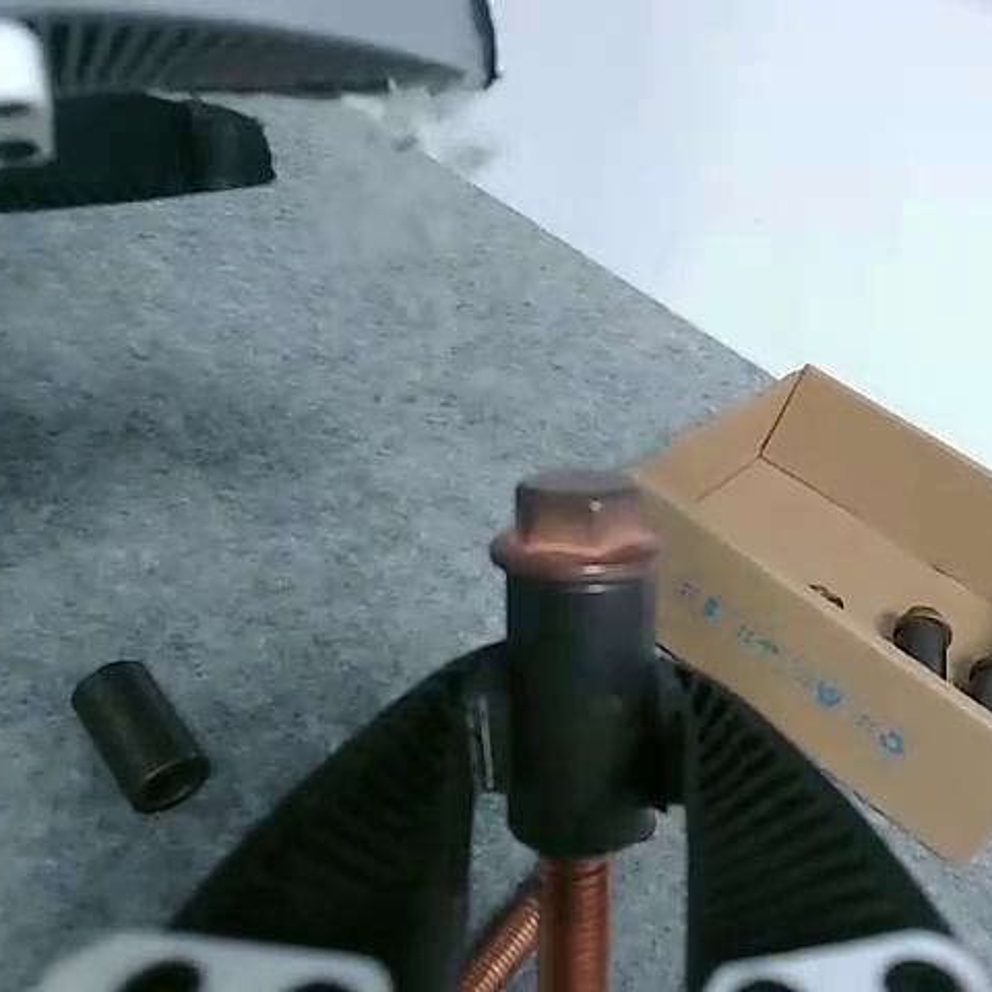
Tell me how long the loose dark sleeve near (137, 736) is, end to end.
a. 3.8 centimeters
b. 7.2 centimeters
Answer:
a
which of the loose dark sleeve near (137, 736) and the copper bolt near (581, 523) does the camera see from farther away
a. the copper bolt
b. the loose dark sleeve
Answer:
b
